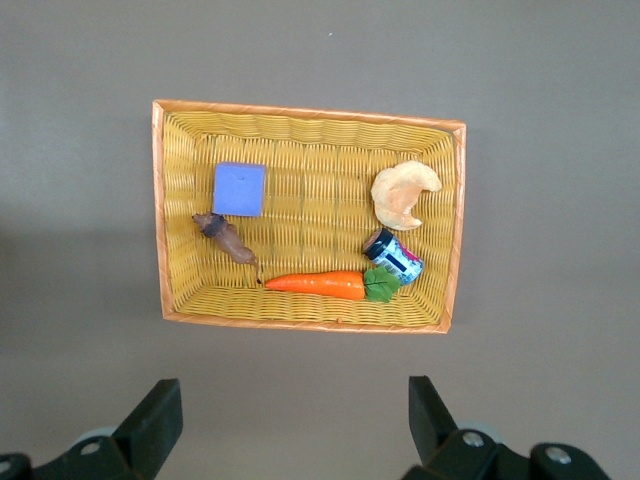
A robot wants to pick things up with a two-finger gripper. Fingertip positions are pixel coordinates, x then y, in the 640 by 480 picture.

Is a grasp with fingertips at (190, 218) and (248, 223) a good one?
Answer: Yes

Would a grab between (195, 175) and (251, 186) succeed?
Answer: No

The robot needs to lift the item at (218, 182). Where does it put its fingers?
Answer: [[196, 209], [265, 214]]

